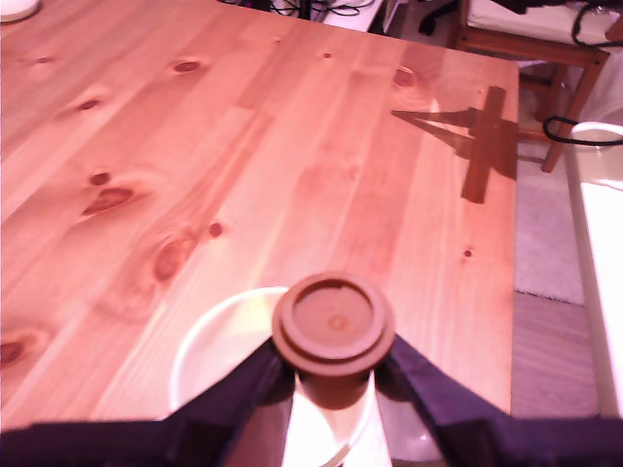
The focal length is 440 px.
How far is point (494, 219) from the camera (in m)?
0.36
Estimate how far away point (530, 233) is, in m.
1.32
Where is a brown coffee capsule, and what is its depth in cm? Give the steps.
Location: (334, 326)
Opposite edges: (302, 280), (366, 376)
Apparent size = sqrt((366 - 302)^2 + (376 - 280)^2) = 115 px
Physical size: about 2.8 cm
Depth = focal length * physical size / apparent size = 440 * 2.8 / 115 = 10.7 cm
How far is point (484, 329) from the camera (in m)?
0.29
